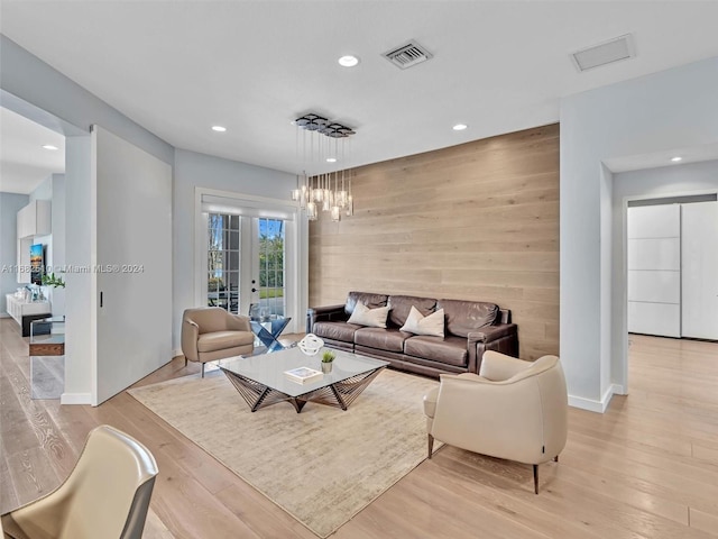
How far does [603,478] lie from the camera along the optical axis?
8.00 ft

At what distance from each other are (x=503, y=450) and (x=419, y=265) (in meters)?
3.44

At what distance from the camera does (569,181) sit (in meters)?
3.62

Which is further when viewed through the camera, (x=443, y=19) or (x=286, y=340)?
(x=286, y=340)

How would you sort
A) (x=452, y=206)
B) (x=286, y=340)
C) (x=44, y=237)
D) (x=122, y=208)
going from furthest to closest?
(x=44, y=237) > (x=286, y=340) > (x=452, y=206) > (x=122, y=208)

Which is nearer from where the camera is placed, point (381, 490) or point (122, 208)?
point (381, 490)

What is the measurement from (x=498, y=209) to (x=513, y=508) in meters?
3.44

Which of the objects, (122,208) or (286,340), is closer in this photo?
(122,208)

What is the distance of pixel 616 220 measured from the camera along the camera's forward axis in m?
3.92

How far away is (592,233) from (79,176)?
16.2ft

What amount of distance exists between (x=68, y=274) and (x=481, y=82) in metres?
4.26

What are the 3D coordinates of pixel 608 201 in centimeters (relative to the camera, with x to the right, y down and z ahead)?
(249, -68, 377)

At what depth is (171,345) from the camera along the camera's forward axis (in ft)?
16.8

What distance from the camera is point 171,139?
16.2 feet

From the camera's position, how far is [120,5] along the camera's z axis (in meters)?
2.33

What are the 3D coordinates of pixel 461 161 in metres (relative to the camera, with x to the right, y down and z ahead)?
(1.38, -1.46, 5.10)

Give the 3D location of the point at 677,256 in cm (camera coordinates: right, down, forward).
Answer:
(549, -22, 654)

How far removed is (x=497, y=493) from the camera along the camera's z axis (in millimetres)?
2287

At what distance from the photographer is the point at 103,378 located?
3707 millimetres

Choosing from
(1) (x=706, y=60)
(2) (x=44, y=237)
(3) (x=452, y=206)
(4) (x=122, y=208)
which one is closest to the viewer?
(1) (x=706, y=60)

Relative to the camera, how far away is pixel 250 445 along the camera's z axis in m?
2.85

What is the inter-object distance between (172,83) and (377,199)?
11.3 ft

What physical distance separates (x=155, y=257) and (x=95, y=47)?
246cm
